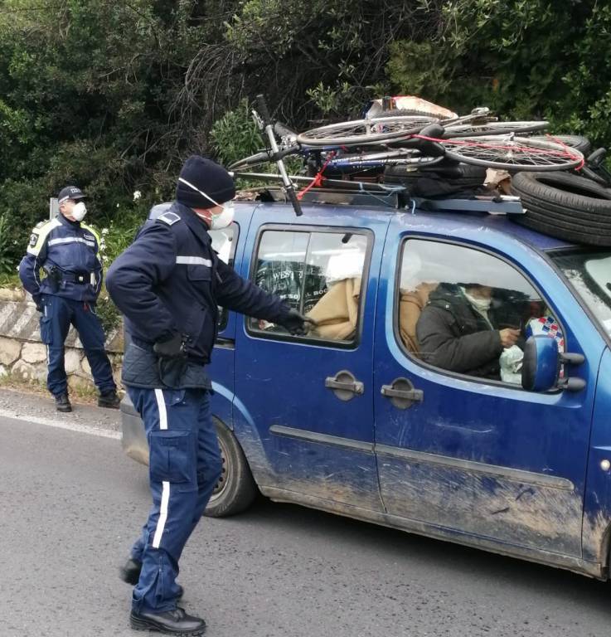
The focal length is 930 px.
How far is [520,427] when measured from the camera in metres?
3.96

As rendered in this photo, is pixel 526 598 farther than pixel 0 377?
No

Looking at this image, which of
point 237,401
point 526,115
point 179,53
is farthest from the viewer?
point 179,53

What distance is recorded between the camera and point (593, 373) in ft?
12.4

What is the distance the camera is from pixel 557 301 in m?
3.95

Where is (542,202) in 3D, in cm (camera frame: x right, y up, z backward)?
(106, 52, -415)

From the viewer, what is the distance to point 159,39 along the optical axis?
35.9 ft

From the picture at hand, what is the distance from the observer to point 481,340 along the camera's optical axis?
4.20 metres

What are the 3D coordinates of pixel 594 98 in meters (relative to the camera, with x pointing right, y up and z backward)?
(2.65, 2.02, -8.52)

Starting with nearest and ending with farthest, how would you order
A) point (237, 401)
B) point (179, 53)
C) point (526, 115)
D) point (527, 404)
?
point (527, 404) → point (237, 401) → point (526, 115) → point (179, 53)

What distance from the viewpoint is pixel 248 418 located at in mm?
4875

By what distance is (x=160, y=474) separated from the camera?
3.85 meters

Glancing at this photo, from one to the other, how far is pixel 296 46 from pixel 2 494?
6.03 metres

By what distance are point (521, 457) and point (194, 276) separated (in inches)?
62.5

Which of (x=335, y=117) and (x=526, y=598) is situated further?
(x=335, y=117)

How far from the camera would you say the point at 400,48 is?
9.06m

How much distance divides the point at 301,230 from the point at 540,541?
1929 millimetres

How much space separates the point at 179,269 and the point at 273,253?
1082 mm

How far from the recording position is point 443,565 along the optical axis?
15.2 ft

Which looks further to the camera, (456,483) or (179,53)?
(179,53)

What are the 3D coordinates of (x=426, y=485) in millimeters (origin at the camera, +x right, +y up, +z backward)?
(555, -766, -4266)

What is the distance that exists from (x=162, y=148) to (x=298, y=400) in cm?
779

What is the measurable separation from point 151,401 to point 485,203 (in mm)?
1780
